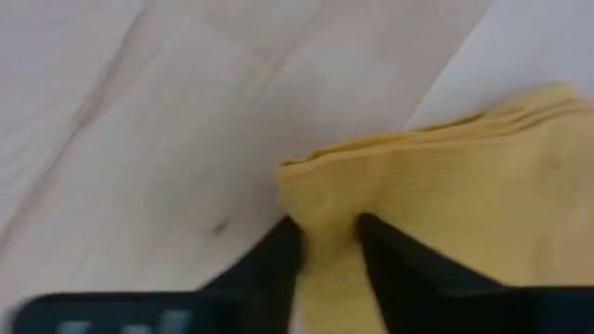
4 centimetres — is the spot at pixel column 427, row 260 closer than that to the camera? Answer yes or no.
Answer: No
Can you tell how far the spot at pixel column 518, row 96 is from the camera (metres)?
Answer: I'd say 0.107 metres.
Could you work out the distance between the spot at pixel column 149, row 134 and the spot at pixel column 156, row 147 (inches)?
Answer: Looks like 0.2 inches.
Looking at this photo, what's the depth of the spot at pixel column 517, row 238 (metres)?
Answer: Somewhere near 0.117 metres.
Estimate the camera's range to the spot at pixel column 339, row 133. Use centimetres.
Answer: Maybe 10.6 centimetres.
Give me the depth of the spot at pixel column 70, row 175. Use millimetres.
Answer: 103 millimetres, roughly.
